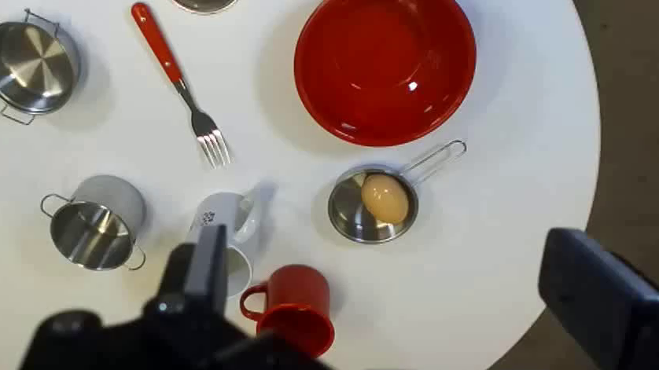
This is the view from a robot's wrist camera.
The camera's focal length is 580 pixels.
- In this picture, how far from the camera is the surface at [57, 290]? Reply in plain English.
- The range from the camera to the surface at [57, 290] is 75.2 cm.
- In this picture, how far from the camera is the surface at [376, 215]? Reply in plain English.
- The range from the camera to the surface at [376, 215] is 62.3 cm.
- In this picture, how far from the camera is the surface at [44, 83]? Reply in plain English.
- The range from the camera to the surface at [44, 83] is 58.0 cm.
